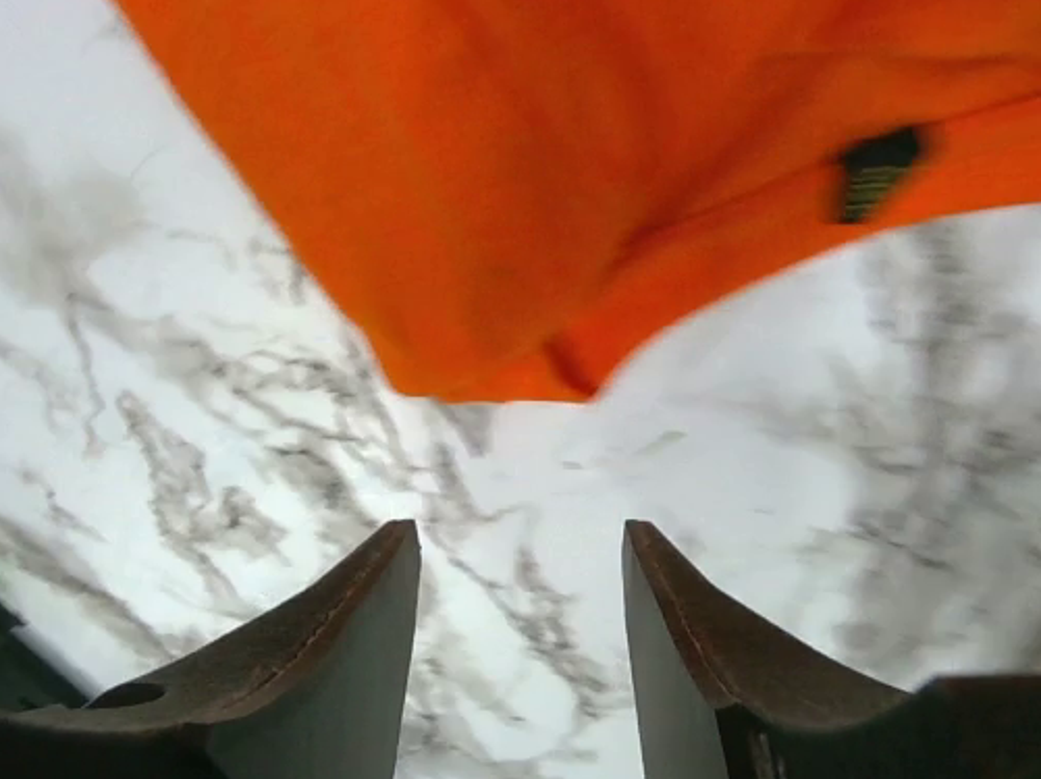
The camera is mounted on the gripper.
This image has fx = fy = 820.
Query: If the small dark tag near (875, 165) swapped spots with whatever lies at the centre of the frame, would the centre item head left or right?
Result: Right.
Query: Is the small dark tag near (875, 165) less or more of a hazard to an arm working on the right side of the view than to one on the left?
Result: More.
